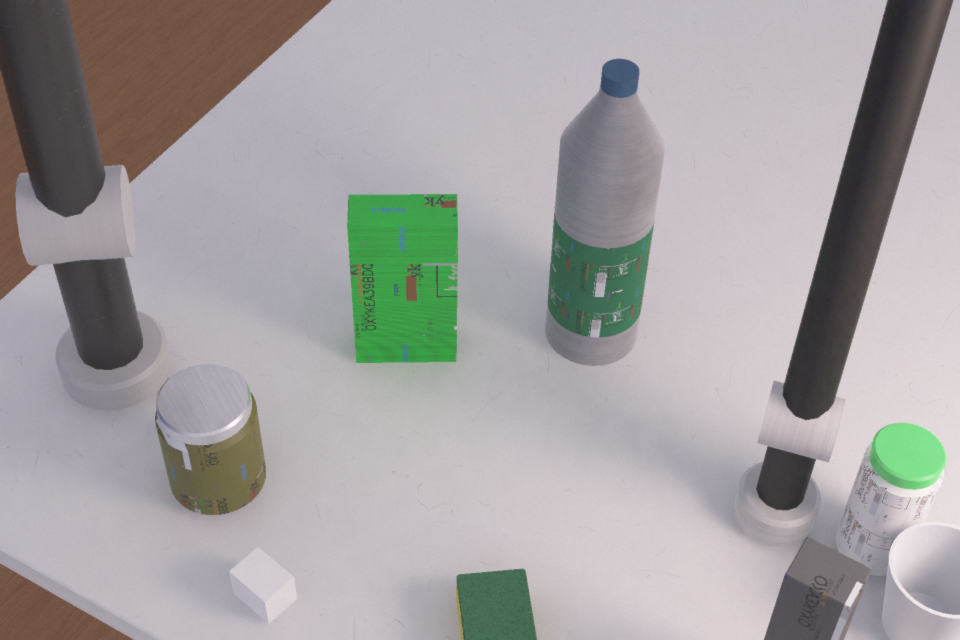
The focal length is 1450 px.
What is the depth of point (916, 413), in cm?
132.3
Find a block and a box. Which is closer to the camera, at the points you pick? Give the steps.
Block: at (263, 585), depth ≈ 114.9 cm
Box: at (404, 276), depth ≈ 126.6 cm
Depths: 114.9 < 126.6
Closer to the camera: block
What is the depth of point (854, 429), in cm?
130.9
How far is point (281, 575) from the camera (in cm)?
115.6
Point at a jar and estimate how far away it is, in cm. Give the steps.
Pixel: (210, 439)
Opposite edges: (196, 365), (225, 513)
Span in pixels = √((225 − 196)² + (513 − 365)²) = 151 px
True span ≈ 13.0 cm
Depth = focal length × true span / span in pixels = 1450 × 13.0 / 151 = 124.8 cm
